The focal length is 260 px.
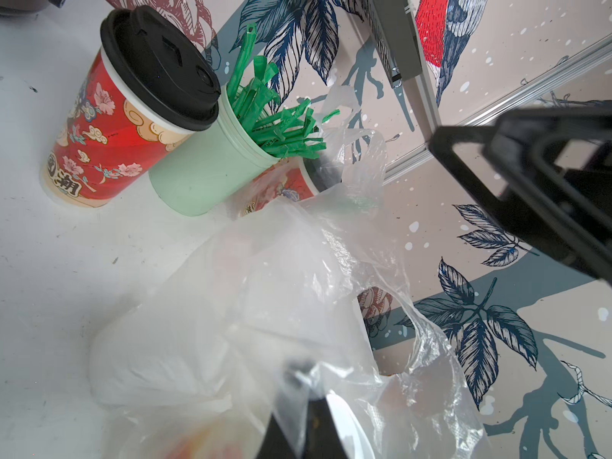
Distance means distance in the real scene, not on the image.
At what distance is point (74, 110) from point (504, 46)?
91.0cm

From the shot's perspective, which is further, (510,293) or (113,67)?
(510,293)

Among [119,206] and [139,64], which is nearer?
[139,64]

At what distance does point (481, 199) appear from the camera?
0.569 feet

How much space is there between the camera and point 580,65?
28.12 inches

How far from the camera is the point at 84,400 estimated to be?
0.673ft

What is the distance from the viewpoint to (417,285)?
2.521ft

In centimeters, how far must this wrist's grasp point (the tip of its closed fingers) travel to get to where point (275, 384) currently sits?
1.6

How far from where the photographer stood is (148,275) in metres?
0.289

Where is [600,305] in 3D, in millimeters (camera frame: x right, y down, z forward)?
(594, 142, 544)

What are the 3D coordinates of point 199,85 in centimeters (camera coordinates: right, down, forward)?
(-8.2, -10.4, 19.3)

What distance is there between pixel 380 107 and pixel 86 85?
2.371 ft

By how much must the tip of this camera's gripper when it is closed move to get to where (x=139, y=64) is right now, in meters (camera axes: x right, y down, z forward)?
(-0.103, -0.147, 0.062)

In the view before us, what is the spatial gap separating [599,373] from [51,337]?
85.1 cm

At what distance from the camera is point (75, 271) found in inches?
9.19

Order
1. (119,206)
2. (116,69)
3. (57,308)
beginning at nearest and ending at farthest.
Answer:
(116,69) < (57,308) < (119,206)

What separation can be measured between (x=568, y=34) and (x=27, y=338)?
45.19 inches

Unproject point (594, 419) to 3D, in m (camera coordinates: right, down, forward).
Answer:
(0.540, 0.334, 0.509)

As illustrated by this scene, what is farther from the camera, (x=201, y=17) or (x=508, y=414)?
(x=508, y=414)

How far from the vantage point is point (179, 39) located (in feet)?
0.645

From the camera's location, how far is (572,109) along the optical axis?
87 mm

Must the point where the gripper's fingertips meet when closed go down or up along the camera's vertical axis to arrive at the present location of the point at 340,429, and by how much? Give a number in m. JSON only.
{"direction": "down", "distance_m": 0.024}

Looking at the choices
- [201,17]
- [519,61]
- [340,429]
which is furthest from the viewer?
[519,61]

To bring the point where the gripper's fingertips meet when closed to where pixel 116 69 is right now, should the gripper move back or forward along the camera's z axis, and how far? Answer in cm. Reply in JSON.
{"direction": "forward", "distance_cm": 5.9}

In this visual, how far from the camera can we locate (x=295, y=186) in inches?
15.76

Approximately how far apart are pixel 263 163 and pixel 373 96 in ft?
1.759

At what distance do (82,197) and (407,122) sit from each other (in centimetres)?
83.0
